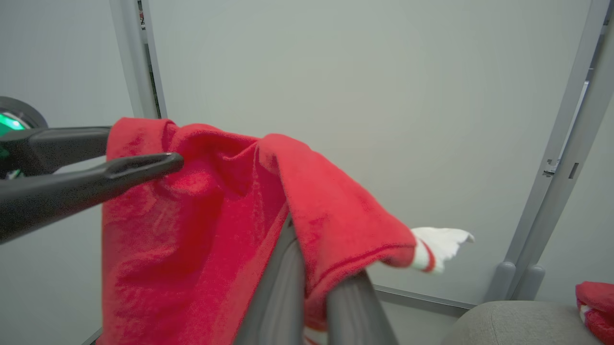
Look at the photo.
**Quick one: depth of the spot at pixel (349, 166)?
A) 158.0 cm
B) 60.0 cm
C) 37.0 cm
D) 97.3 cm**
B) 60.0 cm

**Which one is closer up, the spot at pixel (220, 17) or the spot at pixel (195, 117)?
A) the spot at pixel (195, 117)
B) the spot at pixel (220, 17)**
B) the spot at pixel (220, 17)

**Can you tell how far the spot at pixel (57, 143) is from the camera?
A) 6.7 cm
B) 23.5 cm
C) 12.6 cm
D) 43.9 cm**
C) 12.6 cm

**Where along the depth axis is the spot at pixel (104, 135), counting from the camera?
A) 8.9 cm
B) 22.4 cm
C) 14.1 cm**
C) 14.1 cm

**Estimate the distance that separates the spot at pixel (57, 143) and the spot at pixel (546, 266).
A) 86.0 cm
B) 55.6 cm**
A) 86.0 cm

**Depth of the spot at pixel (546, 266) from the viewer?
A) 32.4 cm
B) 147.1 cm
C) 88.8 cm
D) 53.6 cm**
D) 53.6 cm

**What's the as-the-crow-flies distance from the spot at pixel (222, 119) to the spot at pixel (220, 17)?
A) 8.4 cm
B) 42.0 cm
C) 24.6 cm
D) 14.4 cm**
C) 24.6 cm

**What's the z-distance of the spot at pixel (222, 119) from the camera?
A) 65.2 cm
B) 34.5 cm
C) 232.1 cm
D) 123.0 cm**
A) 65.2 cm

